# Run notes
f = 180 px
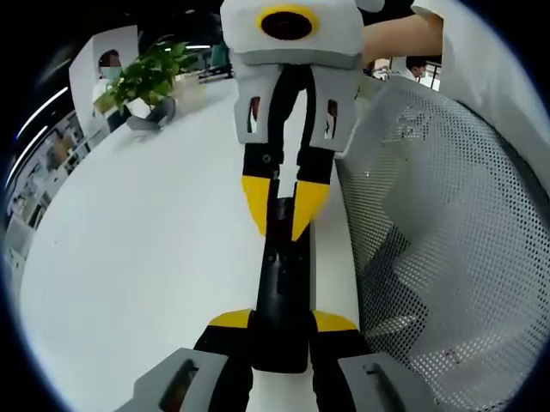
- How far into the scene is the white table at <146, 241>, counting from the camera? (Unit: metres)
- roughly 0.166 m
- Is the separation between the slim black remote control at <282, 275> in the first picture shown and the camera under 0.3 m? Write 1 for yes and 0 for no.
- 1
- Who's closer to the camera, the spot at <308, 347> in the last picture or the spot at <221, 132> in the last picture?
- the spot at <308, 347> in the last picture
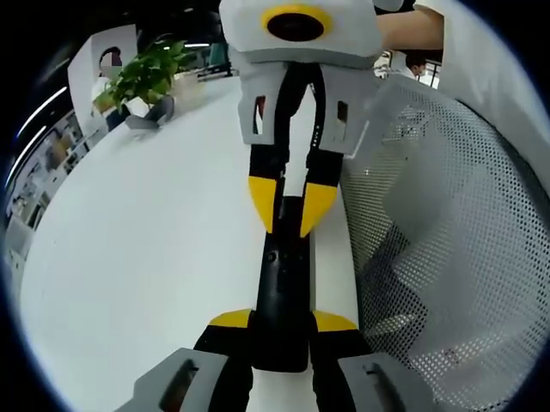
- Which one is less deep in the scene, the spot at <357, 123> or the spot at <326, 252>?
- the spot at <357, 123>
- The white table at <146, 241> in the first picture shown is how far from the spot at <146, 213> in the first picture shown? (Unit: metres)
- roughly 0.051 m
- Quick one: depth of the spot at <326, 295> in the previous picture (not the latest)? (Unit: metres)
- roughly 0.135 m
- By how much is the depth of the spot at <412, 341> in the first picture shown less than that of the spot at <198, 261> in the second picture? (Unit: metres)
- 0.059 m
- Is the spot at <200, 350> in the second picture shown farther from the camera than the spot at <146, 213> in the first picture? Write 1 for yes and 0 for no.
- 0
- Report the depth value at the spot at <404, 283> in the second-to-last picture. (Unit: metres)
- roughly 0.124 m
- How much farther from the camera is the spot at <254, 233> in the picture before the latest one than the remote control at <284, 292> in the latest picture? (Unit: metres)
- 0.048 m
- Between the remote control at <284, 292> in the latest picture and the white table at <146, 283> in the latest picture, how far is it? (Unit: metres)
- roughly 0.137 m
